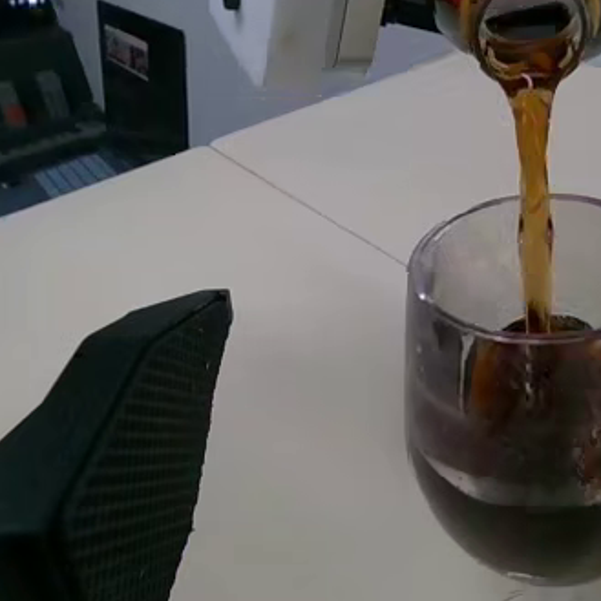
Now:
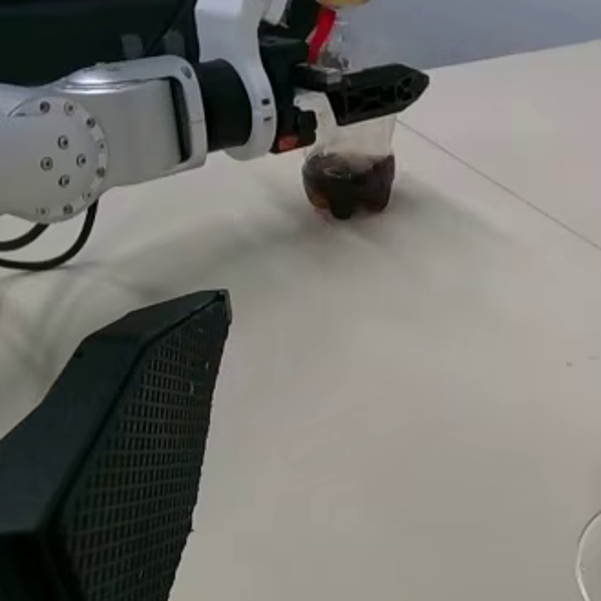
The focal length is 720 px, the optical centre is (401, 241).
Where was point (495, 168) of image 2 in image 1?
[369, 212]
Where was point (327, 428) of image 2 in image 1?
[210, 548]
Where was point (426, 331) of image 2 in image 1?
[307, 414]
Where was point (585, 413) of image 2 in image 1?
hidden
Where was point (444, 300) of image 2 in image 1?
[324, 374]
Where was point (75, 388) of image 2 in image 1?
on the gripper
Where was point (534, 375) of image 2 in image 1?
hidden
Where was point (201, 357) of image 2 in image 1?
on the gripper
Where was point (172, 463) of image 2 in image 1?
on the gripper
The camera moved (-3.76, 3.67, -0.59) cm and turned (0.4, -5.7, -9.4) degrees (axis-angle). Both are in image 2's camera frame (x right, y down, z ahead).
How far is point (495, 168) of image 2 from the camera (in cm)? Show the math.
Match in image 1: (369, 212)
Lens distortion: small
With the camera's turn undone = (369, 212) rotated by (-0.4, 5.7, 9.4) degrees = (445, 218)
Disparity in x = 445 - 495 = -50 px
Pixels from centre = 445 - 401 = 44 px
Depth = (focal length * move right - pixels from centre * move ahead) / disparity = (720 * (-3.76) - 44 * (-0.59)) / (-50) = (-2707.2 - (-25.96)) / (-50) = -2681.24 / (-50) = 53.6 cm
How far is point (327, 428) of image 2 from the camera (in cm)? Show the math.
Match in image 1: (210, 548)
Lens distortion: small
With the camera's turn undone = (210, 548) rotated by (-0.4, 5.7, 9.4) degrees = (238, 518)
Disparity in y = 518 - 428 = 90 px
Pixels from centre = 518 - 241 = 277 px
Depth = (focal length * move down - pixels from centre * move ahead) / disparity = (720 * 3.67 - 277 * (-0.59)) / 90 = (2642.4 - (-163.43)) / 90 = 2805.83 / 90 = 31.2 cm
